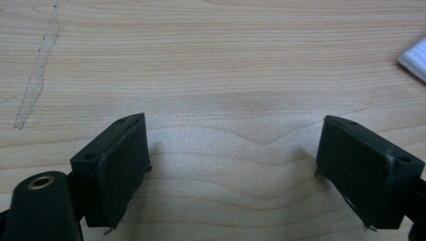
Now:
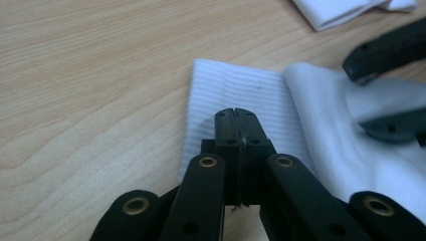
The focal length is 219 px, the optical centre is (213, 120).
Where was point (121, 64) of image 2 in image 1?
[362, 75]
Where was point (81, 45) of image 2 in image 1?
[319, 42]
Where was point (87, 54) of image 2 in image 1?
[326, 54]
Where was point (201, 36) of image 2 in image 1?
out of view
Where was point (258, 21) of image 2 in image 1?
out of view
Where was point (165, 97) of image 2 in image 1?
[416, 128]
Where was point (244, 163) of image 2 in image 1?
moved
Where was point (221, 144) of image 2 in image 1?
on the gripper
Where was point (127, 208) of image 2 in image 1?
on the gripper
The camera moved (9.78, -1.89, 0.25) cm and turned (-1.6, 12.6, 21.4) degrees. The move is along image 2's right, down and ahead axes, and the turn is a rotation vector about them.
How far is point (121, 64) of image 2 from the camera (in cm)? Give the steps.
Same point in image 1: (362, 75)
Lens distortion: small
Corrected for the turn = (362, 75) rotated by (1.6, -12.6, -21.4) degrees = (278, 35)
Disparity in x = 278 - 121 = 157 px
Pixels from centre = 278 - 213 = 65 px
Depth = (focal length * move right - pixels from centre * move ahead) / disparity = (219 * 9.78 - 65 * 0.25) / 157 = (2141.82 - 16.25) / 157 = 2125.57 / 157 = 13.5 cm
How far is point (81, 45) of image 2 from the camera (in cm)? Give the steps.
Same point in image 1: (319, 42)
Lens distortion: small
Corrected for the turn = (319, 42) rotated by (1.6, -12.6, -21.4) degrees = (232, 17)
Disparity in x = 232 - 81 = 151 px
Pixels from centre = 232 - 213 = 19 px
Depth = (focal length * move right - pixels from centre * move ahead) / disparity = (219 * 9.78 - 19 * 0.25) / 151 = (2141.82 - 4.75) / 151 = 2137.07 / 151 = 14.2 cm
